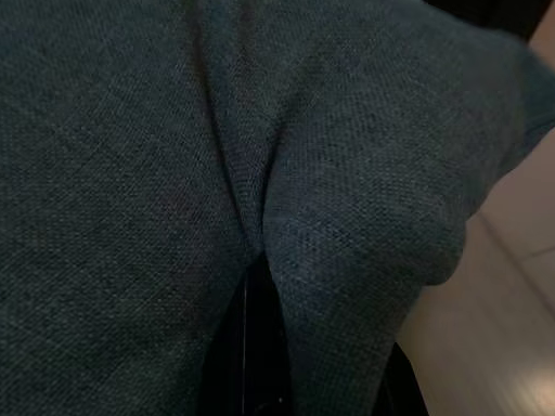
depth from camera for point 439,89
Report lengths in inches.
4.1 inches
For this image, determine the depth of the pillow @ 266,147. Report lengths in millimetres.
97 millimetres
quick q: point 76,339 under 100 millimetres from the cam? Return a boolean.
true
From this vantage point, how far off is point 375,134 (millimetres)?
87 millimetres
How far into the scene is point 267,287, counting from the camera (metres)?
0.081 metres
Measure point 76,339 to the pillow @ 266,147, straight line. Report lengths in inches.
2.1 inches
